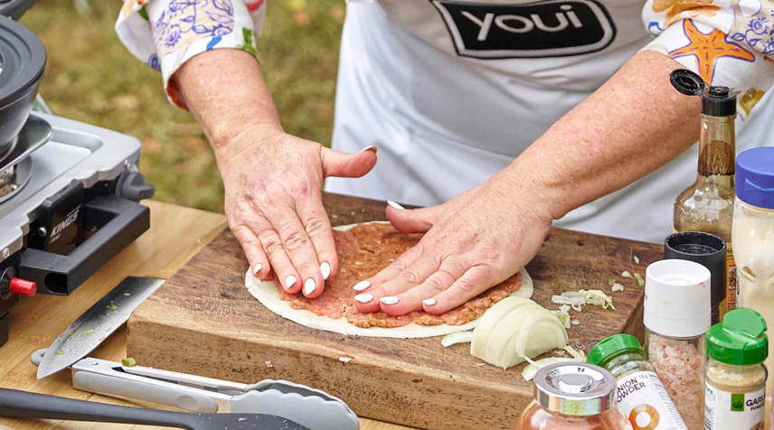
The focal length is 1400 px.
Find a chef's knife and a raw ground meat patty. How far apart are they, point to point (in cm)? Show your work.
Chef's knife: at (97, 323), depth ≈ 123.9 cm
Raw ground meat patty: at (372, 259), depth ≈ 132.6 cm
Difference across the image ≈ 24.9 cm
Depth difference = 132.6 - 123.9 = 8.7 cm
Distance = √(difference across the image² + depth difference²) = √(24.9² + 8.7²) = 26.4 cm
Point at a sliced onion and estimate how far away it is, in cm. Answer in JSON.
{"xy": [516, 332], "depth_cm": 112.6}
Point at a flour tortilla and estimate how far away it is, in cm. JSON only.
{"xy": [343, 324], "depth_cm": 120.4}
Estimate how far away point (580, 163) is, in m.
1.248
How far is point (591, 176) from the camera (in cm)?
126.0
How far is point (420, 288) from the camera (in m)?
1.228
